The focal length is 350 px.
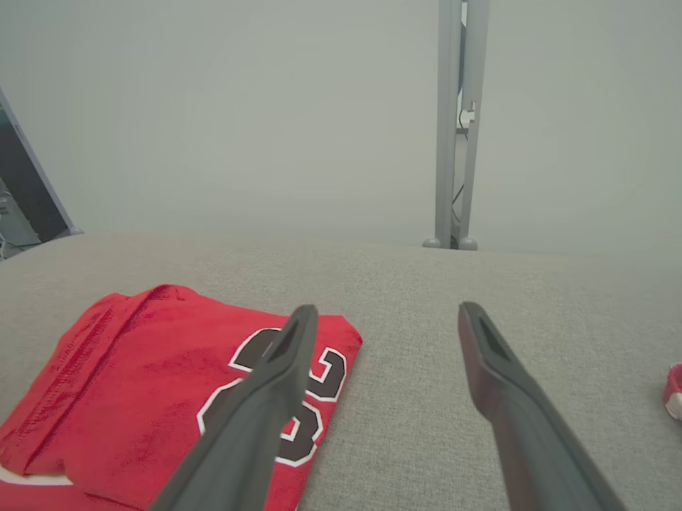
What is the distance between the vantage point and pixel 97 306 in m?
0.300

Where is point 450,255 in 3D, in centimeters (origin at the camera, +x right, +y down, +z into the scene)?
(13.4, -0.1, 42.0)

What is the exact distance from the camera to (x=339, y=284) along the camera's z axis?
37.7 cm

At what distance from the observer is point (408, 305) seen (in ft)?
1.079

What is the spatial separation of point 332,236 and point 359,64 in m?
0.342

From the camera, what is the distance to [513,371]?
0.075m

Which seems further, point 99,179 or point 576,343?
point 99,179

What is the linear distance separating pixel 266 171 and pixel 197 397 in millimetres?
619

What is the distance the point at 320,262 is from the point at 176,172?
1.891 ft

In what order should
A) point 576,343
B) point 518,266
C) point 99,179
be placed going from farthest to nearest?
point 99,179 > point 518,266 > point 576,343

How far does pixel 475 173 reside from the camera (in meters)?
0.655

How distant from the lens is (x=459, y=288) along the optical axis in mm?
347

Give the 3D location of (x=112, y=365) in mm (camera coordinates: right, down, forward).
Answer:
(-164, 80, 265)

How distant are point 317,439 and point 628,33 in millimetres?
680

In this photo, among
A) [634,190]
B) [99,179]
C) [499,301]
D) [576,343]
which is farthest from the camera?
[99,179]

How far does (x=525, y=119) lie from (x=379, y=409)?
56.8cm

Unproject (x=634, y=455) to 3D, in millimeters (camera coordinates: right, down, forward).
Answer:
(176, 121, 179)

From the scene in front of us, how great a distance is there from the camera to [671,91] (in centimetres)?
48.6

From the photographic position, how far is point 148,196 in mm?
911

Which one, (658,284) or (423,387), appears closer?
(423,387)

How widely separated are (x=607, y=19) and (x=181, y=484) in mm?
711

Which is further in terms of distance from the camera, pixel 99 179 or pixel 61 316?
pixel 99 179

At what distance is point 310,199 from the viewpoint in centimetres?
78.3
